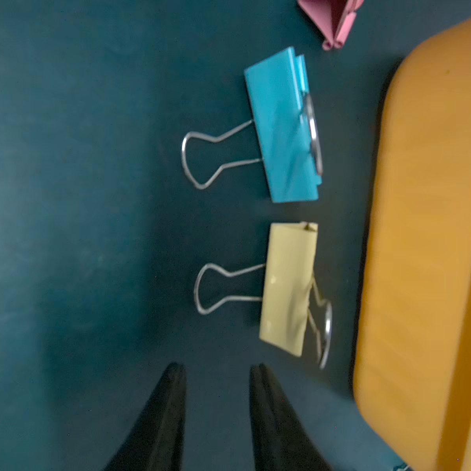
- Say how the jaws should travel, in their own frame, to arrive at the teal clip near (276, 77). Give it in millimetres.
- 23 millimetres right, 91 millimetres up, 48 millimetres forward
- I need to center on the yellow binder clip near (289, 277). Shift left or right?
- right
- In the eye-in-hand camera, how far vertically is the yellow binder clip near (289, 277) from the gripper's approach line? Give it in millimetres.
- 20 millimetres up
